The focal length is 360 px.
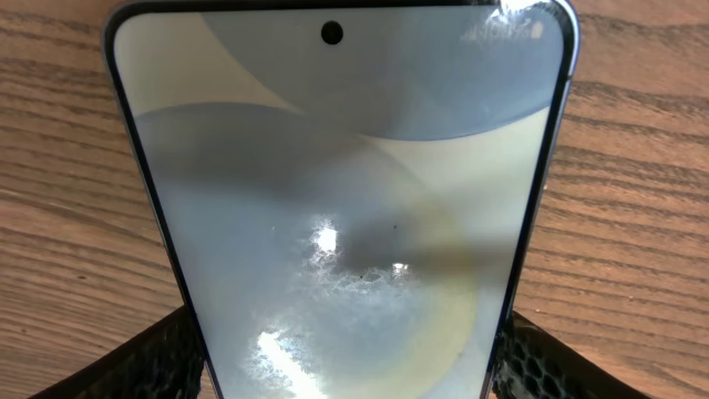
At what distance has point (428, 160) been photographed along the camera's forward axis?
0.066 meters

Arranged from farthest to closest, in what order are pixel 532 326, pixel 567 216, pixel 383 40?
pixel 567 216, pixel 532 326, pixel 383 40

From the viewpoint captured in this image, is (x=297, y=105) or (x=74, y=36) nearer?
(x=297, y=105)

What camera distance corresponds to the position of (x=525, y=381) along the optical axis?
7.8 cm

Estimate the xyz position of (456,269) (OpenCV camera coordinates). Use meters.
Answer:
(0.022, 0.015, 0.078)

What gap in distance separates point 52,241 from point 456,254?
12.8cm

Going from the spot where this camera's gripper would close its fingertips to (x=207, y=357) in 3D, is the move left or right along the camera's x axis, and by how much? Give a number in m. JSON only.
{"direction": "left", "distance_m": 0.037}

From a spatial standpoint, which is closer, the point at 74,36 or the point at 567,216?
the point at 74,36

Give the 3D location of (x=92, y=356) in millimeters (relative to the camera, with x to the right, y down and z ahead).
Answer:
(-105, 62, 142)

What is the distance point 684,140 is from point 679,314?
7.2 centimetres

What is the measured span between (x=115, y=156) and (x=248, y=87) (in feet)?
0.220

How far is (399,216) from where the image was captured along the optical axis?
0.236ft

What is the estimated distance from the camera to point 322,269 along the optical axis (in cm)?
7.8

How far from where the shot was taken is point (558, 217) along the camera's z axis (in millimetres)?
112

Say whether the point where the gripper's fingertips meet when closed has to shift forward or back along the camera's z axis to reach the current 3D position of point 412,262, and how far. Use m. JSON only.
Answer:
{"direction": "back", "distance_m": 0.018}

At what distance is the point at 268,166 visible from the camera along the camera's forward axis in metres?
0.068

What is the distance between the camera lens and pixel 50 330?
0.136 meters

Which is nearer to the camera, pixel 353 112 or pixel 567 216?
pixel 353 112

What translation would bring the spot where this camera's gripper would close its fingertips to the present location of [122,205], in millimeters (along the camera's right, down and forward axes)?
(-71, -32, 16)

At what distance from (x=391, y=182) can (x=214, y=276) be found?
0.045 m

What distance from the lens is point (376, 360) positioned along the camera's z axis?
9.1 centimetres

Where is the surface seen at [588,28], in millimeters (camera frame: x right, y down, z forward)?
(57, -42, 88)

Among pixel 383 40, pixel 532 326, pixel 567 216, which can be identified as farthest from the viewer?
pixel 567 216

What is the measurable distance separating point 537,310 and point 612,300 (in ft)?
0.087

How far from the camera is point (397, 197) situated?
0.070 m

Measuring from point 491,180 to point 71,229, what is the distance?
12.7 cm

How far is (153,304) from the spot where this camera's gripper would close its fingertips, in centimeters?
8.0
